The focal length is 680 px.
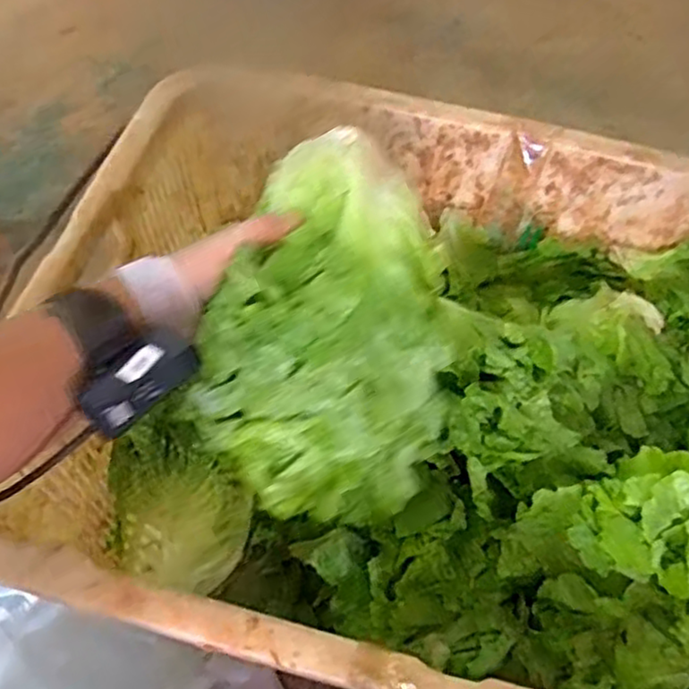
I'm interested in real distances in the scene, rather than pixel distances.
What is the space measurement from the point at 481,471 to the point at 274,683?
1.061 feet

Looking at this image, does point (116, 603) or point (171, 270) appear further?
point (171, 270)

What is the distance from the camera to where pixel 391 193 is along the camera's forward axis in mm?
443

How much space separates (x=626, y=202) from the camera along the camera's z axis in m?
0.63

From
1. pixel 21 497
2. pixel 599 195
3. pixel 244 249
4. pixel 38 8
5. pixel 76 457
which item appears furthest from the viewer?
pixel 38 8

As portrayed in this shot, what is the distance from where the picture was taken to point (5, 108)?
3.459ft

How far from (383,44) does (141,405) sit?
1072 millimetres

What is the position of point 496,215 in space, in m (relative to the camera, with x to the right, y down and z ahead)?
(0.155, -0.132, 0.689)

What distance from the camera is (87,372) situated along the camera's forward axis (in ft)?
1.28

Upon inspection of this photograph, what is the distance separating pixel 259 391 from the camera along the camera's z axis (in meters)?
0.42

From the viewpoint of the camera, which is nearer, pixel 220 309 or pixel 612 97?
pixel 220 309

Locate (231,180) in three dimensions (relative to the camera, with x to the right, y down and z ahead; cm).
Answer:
(-11.6, -16.8, 69.1)

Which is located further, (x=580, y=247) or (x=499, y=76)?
(x=499, y=76)

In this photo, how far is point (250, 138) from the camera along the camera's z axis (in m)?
0.66

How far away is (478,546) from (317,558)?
0.13 metres

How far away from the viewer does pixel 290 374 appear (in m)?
0.43

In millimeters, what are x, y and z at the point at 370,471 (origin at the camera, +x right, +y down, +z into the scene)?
(17, 86, 459)

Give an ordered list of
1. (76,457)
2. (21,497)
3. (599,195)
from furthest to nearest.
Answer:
(599,195)
(76,457)
(21,497)

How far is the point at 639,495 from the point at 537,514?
0.07 m

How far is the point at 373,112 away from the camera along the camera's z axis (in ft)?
2.02

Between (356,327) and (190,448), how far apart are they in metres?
0.28

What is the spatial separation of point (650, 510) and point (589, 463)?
7.5 cm

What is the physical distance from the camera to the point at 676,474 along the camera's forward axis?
46.2cm
